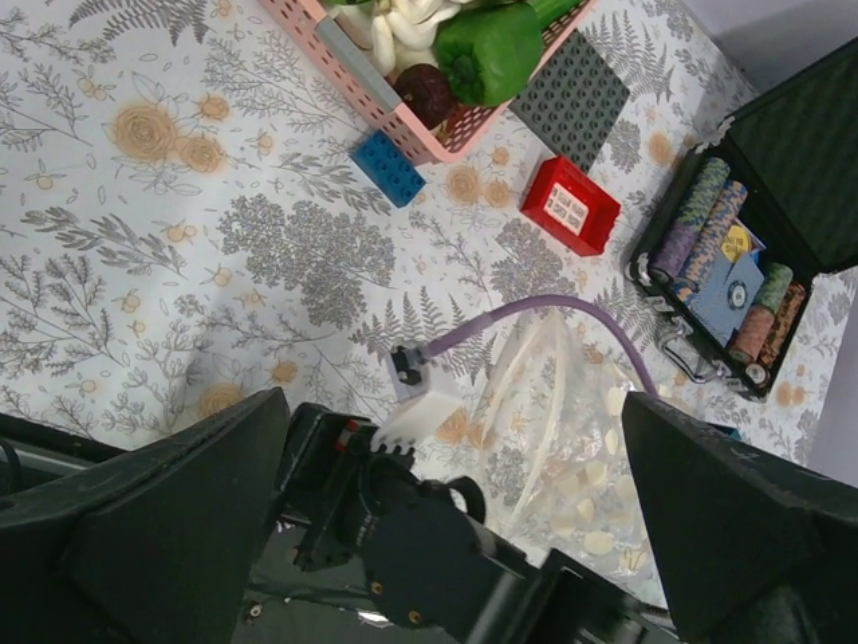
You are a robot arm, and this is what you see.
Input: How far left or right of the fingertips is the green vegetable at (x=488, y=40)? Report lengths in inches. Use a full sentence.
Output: Taken left-right from the claw, the green vegetable at (x=488, y=40) is located 0.9 in to the right.
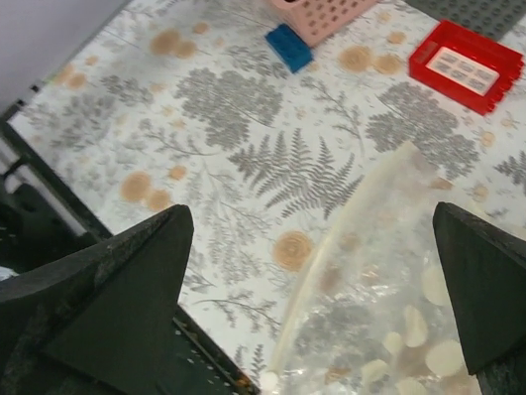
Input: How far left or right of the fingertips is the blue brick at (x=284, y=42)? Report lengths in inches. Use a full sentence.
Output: Taken left-right from the claw, the blue brick at (x=284, y=42) is located 1.4 in to the left.
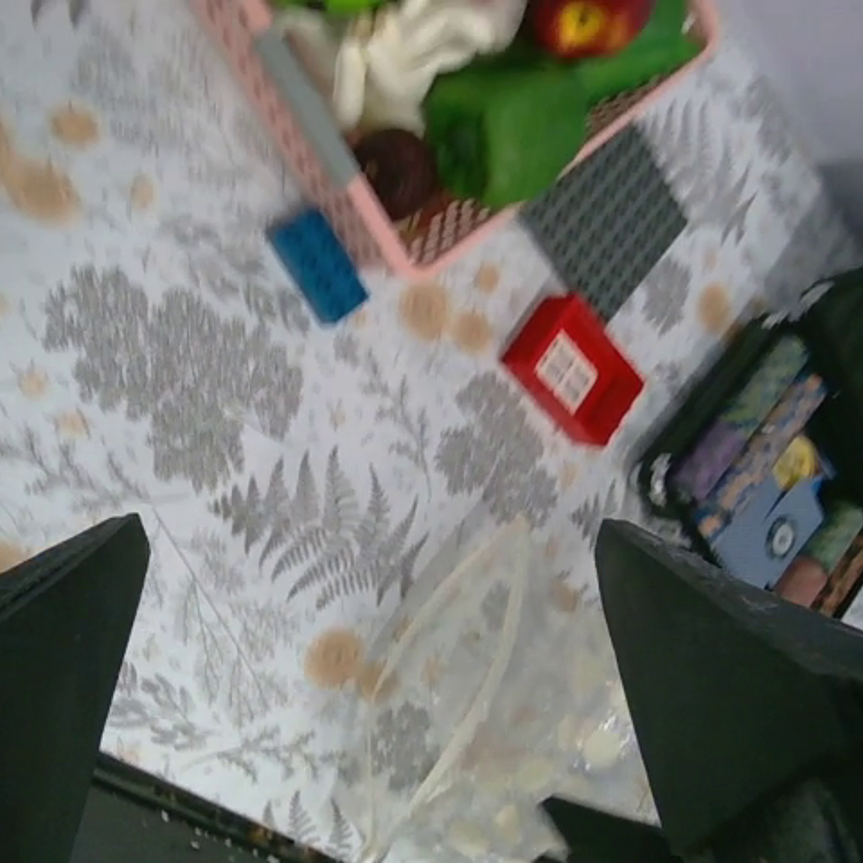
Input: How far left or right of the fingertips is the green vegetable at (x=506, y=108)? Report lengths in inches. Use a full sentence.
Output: Taken left-right from the claw, the green vegetable at (x=506, y=108) is located 2.6 in to the right.
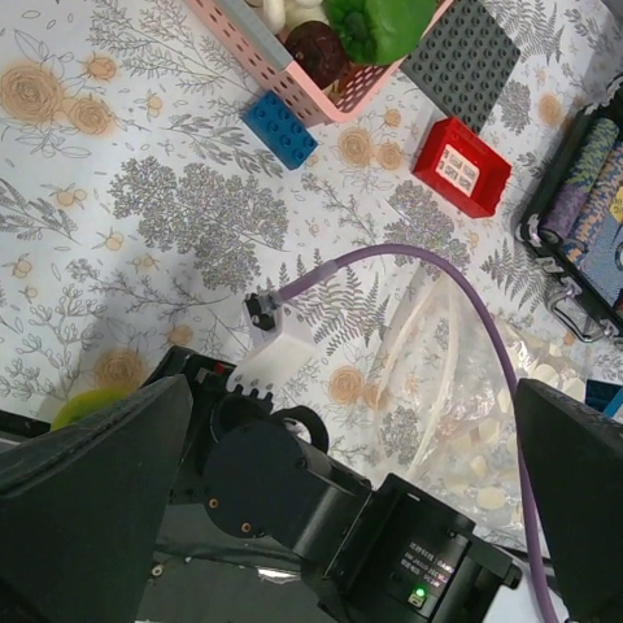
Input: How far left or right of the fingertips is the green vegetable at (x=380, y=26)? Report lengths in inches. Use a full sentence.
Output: Taken left-right from the claw, the green vegetable at (x=380, y=26) is located 0.8 in to the right.
